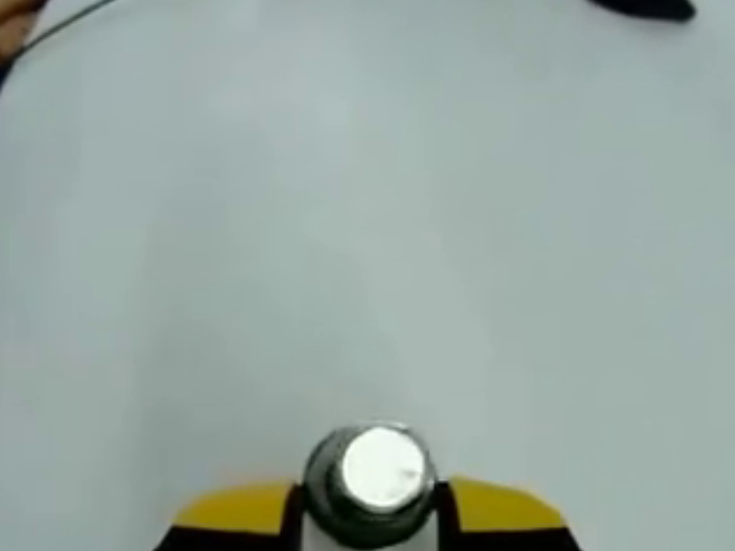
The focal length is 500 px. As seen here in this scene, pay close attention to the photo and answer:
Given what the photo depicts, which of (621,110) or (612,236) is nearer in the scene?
(612,236)

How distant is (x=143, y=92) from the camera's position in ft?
0.770

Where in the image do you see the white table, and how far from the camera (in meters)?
[570, 187], 0.209 meters

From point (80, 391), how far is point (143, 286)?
48 mm

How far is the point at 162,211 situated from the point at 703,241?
0.248 m

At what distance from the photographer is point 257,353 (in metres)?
0.167

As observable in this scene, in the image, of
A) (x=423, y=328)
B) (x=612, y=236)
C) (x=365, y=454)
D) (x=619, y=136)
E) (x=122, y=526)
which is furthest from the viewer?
(x=619, y=136)

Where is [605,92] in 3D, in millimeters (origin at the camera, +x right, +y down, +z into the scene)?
(138, -105, 249)

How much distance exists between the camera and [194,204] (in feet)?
0.648

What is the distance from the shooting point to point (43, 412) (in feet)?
0.492

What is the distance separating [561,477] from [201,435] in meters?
0.120

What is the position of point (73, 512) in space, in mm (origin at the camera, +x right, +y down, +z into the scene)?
(-100, 82, 133)

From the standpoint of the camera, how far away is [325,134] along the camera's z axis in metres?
0.219

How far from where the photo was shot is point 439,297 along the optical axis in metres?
0.180

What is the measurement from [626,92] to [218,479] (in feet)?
0.937

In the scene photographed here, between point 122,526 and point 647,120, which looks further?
point 647,120

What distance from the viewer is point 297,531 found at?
9.5 cm

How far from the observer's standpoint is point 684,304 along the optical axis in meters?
0.181
